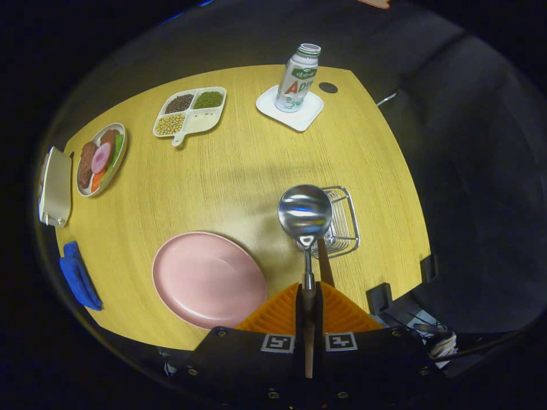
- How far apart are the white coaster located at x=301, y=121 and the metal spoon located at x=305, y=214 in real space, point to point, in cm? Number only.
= 32.7
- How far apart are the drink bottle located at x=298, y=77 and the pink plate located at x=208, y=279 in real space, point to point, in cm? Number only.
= 43.4
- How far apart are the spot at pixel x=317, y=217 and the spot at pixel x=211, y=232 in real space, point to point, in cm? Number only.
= 22.8
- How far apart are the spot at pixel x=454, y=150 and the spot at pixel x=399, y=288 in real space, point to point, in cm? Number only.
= 62.2
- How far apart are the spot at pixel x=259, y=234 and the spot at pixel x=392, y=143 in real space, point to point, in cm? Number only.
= 43.0
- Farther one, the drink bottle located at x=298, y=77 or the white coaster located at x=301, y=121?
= white coaster
